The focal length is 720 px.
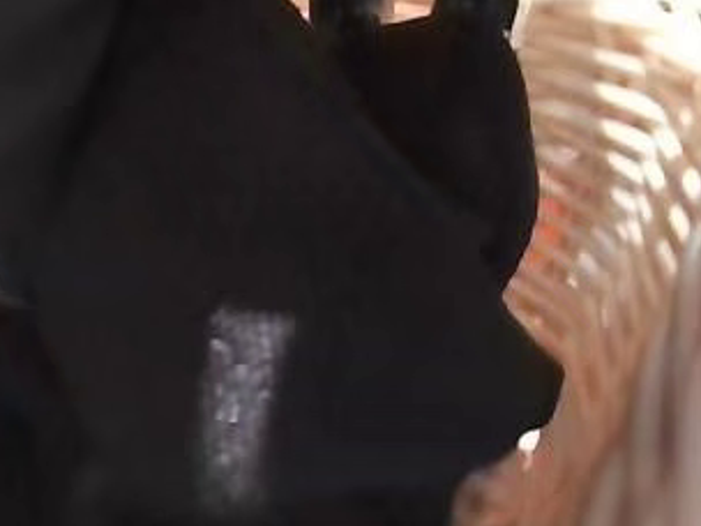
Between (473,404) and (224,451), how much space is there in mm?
31

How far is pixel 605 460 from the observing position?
14.2 centimetres

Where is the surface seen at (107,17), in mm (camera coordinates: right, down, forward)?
(-24, -24, 68)

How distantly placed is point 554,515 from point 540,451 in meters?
0.012

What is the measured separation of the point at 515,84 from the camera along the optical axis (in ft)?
0.369

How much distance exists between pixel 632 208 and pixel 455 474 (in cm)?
9.0

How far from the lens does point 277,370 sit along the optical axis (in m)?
0.083

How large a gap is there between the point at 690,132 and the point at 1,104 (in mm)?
139

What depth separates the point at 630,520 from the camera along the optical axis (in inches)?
5.19

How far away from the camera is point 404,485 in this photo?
95 mm

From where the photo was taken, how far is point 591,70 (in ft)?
0.549

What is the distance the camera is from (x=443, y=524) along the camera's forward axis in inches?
4.22

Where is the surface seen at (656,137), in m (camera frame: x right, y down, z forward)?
(0.063, -0.027, 0.163)

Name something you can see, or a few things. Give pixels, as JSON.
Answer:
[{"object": "black garment", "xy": [296, 335]}]

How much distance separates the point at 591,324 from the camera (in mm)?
164
